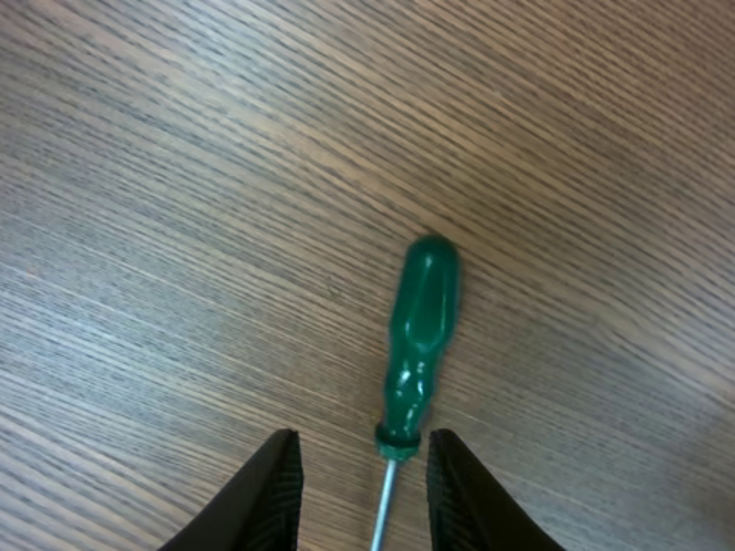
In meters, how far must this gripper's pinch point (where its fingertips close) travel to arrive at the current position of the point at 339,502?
0.099

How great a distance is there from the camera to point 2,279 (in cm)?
16.1

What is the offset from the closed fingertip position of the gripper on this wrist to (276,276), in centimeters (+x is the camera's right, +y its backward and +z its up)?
(-2.9, -6.4, 3.4)

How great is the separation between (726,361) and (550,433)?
6.3 cm

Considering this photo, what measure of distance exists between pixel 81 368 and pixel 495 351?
5.50 inches

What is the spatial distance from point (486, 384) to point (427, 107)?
0.092 metres

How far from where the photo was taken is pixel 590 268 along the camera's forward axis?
0.515ft

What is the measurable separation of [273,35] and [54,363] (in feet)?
0.424

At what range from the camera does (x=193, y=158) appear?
0.492ft

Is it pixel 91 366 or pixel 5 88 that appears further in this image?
pixel 91 366

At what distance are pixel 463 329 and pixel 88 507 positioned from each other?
15.3 cm

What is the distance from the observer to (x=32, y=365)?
168 millimetres

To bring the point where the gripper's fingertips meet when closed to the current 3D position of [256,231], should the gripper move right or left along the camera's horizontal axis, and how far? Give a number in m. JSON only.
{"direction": "left", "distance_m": 0.034}

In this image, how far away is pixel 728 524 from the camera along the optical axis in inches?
7.11

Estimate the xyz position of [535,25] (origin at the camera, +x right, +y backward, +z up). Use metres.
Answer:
(0.047, -0.139, 0.071)

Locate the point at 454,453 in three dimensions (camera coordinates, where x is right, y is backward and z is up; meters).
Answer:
(0.014, -0.080, -0.029)

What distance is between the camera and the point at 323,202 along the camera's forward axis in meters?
0.153

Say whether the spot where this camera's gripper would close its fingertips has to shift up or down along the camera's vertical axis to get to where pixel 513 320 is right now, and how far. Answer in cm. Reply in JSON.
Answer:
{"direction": "up", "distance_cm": 1.9}

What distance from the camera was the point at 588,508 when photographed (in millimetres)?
180

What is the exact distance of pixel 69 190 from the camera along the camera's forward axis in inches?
6.03

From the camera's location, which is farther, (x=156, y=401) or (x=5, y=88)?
(x=156, y=401)

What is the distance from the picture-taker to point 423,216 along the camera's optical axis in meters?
0.154

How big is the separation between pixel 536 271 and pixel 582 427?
0.060 metres

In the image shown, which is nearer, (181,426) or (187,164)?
(187,164)

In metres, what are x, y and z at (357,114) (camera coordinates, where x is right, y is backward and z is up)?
(-0.003, -0.146, 0.047)
